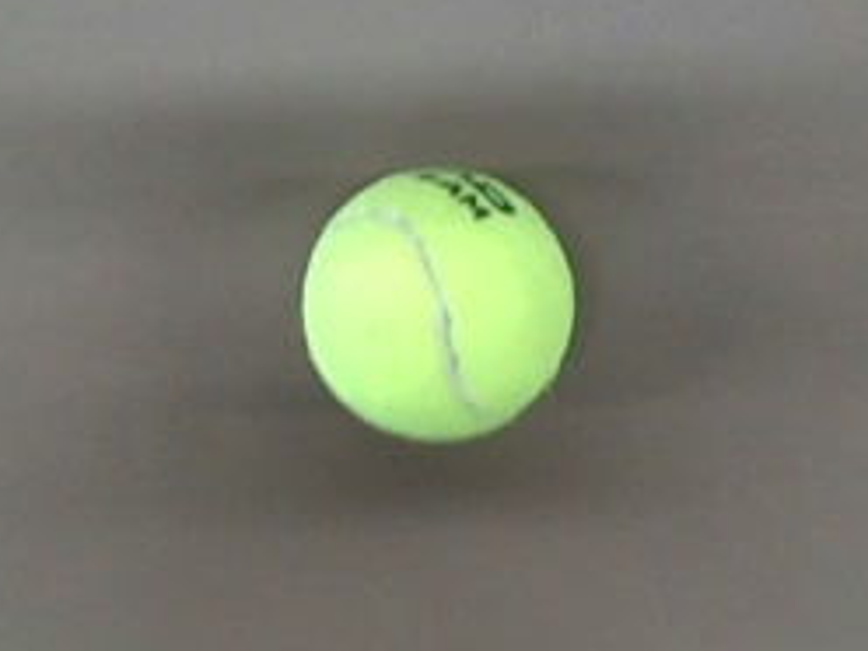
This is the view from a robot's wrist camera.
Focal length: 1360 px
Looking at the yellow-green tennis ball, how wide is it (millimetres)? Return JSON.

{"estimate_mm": 65}

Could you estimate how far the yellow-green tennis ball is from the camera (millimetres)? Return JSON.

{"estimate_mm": 309}

